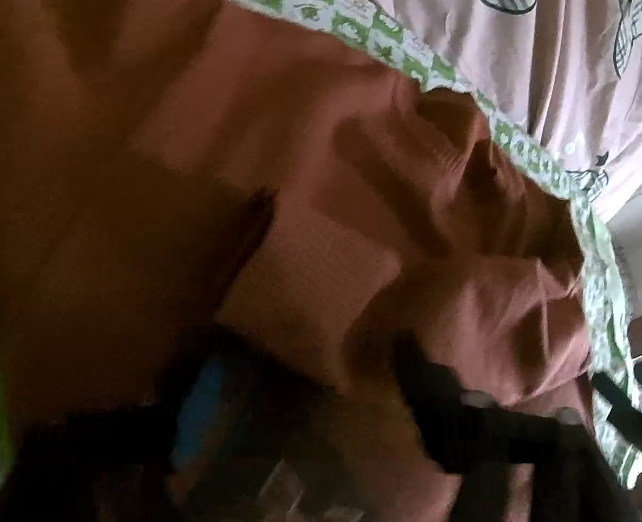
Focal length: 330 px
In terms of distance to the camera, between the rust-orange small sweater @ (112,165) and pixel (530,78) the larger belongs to pixel (530,78).
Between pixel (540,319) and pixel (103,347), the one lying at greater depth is pixel (540,319).
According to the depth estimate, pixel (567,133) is 41.4 cm from the camera.
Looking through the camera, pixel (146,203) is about 10.9 cm away.
